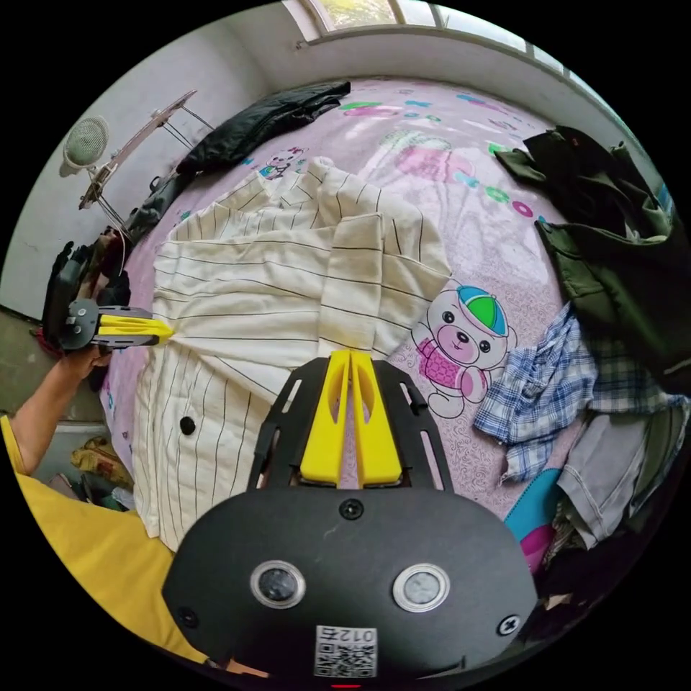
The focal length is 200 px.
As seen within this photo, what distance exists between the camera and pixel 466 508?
4.1cm

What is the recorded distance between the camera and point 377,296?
0.15m

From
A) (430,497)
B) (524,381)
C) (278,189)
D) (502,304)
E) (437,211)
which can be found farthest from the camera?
(278,189)

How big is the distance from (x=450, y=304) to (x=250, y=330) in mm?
201

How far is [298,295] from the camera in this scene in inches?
7.35

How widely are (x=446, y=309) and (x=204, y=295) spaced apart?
293mm

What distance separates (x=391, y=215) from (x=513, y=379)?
180mm

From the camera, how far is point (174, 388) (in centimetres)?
22.6

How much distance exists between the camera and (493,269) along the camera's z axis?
172 millimetres

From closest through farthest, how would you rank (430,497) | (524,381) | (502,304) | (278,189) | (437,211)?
1. (430,497)
2. (524,381)
3. (502,304)
4. (437,211)
5. (278,189)

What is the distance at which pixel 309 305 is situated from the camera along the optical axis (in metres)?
0.18

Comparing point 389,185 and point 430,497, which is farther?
point 389,185

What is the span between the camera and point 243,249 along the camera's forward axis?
0.745 feet

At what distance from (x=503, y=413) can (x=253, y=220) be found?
0.38 m

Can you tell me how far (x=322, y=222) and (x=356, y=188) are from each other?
0.06 m

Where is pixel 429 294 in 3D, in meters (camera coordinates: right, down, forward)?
(0.071, -0.047, 0.156)

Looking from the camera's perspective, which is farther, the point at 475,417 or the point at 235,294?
the point at 235,294

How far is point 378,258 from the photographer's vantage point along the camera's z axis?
5.88 inches

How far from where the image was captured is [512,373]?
14.4 centimetres

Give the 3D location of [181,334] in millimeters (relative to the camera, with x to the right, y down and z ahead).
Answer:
(-220, -23, 217)

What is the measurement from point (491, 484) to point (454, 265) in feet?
0.72

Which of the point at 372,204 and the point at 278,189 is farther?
the point at 278,189

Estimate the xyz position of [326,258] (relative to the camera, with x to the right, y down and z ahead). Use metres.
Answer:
(-0.018, -0.094, 0.190)
